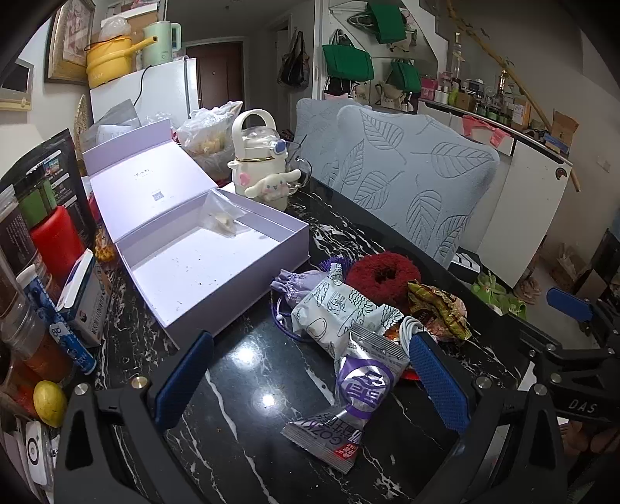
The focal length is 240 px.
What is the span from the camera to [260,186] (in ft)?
1.158

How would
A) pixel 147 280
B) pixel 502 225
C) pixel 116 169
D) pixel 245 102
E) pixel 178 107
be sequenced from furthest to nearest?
pixel 245 102
pixel 502 225
pixel 178 107
pixel 116 169
pixel 147 280

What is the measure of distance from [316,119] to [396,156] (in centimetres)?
54.7

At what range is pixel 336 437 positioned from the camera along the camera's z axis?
0.470ft

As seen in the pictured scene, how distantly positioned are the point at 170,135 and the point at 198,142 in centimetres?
7.6

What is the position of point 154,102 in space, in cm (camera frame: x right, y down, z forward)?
(-66.2, -68.9, 68.6)

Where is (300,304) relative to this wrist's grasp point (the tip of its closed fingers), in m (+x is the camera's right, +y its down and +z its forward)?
(-0.008, 0.008, 0.108)

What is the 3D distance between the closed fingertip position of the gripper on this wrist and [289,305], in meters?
0.142

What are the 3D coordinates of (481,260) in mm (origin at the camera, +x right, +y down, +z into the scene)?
(1205, -15, 1349)

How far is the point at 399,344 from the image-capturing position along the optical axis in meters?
0.208

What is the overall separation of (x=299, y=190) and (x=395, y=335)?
1.334 ft

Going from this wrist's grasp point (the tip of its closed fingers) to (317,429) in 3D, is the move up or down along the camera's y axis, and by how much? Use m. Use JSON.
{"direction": "down", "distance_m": 0.091}

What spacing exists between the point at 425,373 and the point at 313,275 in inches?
7.55

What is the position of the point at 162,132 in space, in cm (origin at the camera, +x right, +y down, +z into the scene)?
(-33.8, -30.0, 41.1)

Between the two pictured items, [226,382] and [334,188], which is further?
[334,188]

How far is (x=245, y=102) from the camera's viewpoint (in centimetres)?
307.8

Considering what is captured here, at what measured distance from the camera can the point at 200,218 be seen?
39.7 centimetres

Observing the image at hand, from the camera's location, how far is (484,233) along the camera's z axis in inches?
49.83

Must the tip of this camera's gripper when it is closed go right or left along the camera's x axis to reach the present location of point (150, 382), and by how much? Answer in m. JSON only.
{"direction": "left", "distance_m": 0.056}

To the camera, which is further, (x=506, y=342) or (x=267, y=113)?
(x=267, y=113)

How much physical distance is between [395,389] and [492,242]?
1.554 m

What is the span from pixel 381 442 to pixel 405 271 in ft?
0.612

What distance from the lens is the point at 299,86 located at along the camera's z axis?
5.928 ft

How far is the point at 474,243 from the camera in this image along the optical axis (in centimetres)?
136.0

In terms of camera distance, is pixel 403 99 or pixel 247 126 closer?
pixel 247 126

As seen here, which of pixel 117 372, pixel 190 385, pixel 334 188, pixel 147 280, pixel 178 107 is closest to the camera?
pixel 190 385

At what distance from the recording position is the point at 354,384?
17.0cm
